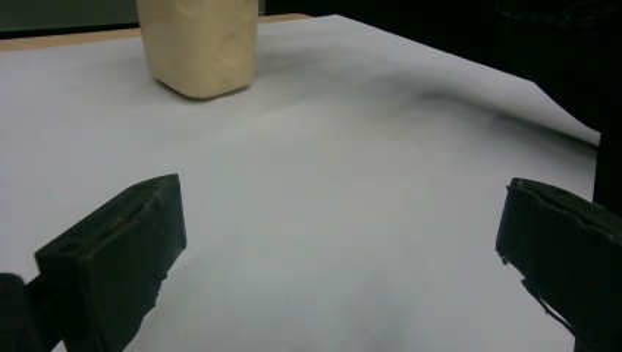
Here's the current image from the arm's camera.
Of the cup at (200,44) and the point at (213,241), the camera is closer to the point at (213,241).
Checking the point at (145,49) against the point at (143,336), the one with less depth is the point at (143,336).
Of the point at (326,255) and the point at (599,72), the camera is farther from the point at (599,72).
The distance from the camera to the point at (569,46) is 29.5 centimetres.
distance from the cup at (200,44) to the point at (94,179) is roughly 13.3 centimetres
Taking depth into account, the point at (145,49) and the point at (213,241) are 21.4 centimetres apart.
